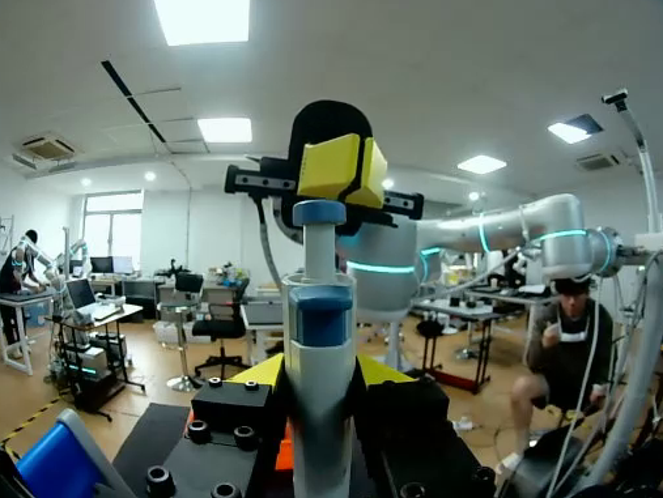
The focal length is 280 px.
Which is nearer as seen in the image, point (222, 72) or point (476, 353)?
point (222, 72)

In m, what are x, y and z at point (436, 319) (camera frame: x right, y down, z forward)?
(1.666, 1.111, 4.095)

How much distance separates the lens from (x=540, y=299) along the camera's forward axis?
2.373 metres

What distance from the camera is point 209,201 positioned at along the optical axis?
487.5 cm

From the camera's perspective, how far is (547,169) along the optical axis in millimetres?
3597

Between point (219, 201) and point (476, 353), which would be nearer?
point (476, 353)

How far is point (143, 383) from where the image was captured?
1.898 metres

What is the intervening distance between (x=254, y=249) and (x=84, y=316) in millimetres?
3827

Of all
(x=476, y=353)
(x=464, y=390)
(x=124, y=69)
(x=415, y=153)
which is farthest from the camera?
(x=415, y=153)

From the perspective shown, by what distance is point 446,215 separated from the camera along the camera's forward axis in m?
5.745

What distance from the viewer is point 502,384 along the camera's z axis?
203.0 cm

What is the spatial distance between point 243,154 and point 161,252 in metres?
2.618

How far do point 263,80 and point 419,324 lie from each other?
3840mm

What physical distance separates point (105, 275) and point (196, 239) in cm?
217.5

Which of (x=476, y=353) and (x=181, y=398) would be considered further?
(x=476, y=353)

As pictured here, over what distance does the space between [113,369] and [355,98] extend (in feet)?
11.363

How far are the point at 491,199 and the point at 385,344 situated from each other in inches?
154.30

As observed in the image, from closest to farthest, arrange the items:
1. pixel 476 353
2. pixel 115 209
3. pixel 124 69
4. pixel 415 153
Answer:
pixel 124 69 < pixel 476 353 < pixel 415 153 < pixel 115 209

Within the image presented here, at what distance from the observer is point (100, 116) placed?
1.893 m

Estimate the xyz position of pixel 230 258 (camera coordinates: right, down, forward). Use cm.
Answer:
(-185.2, 16.8, 489.6)

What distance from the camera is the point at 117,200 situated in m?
4.437

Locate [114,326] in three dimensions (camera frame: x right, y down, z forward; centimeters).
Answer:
(-338.3, 121.0, 325.0)

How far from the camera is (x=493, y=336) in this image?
140.20 inches
